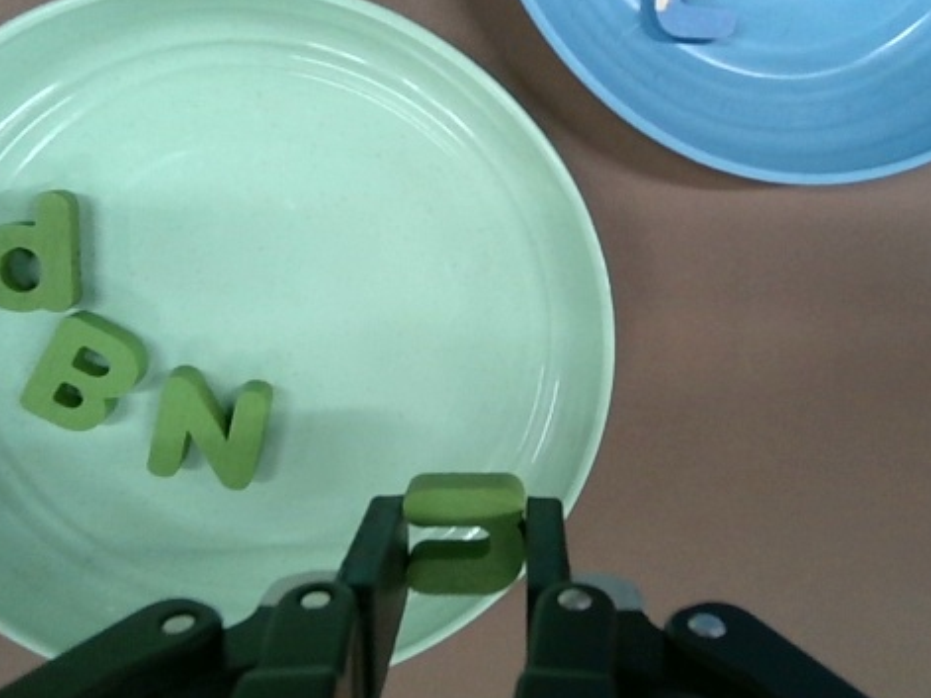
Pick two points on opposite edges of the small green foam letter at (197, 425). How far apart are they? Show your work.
True span ≈ 2.9 cm
Edge pixels: (156, 417), (261, 439)
Span in pixels = √((261 − 156)² + (439 − 417)²) = 107 px
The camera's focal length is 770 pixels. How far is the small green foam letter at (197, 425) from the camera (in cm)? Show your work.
Distance from the camera = focal length × true span ÷ span in pixels = 770 × 2.9 ÷ 107 = 20.9 cm
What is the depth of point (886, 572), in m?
0.28
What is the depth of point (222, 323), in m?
0.22
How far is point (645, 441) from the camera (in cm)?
25.0
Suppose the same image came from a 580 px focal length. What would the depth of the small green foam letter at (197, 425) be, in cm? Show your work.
Distance from the camera = focal length × true span ÷ span in pixels = 580 × 2.9 ÷ 107 = 15.7 cm
